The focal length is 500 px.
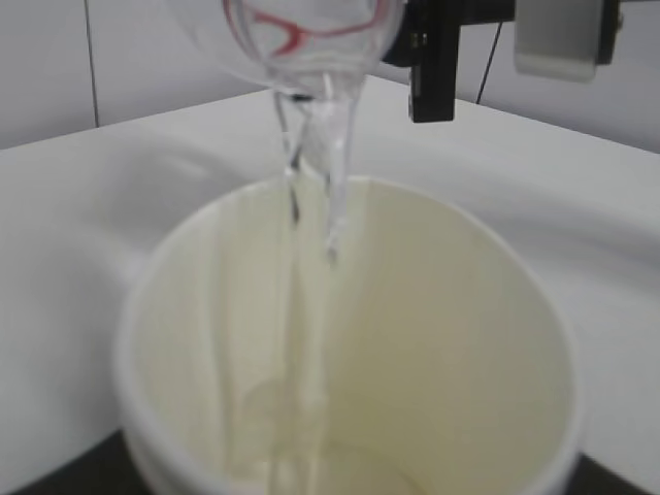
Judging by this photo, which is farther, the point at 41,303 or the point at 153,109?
the point at 153,109

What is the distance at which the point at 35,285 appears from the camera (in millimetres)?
239

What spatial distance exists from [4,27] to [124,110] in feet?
0.317

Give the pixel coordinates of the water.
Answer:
(309, 227)

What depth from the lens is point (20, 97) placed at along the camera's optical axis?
367 millimetres

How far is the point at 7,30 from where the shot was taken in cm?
35.2

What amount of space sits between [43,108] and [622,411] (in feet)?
1.347

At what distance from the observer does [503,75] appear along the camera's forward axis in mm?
546

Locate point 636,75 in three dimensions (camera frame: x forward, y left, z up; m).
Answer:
(0.493, -0.293, 0.152)

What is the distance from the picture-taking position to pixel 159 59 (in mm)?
439

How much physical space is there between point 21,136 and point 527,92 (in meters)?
0.474

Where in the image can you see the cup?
[413,351]

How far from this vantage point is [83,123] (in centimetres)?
39.7

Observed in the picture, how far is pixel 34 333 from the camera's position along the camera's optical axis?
0.704 feet

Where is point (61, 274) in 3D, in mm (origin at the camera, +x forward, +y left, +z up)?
(247, 131, -20)

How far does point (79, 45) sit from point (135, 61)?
0.147ft

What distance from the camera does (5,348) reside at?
0.676 ft

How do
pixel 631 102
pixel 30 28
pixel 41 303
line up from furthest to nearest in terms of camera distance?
pixel 631 102 > pixel 30 28 > pixel 41 303

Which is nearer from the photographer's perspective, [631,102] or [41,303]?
[41,303]
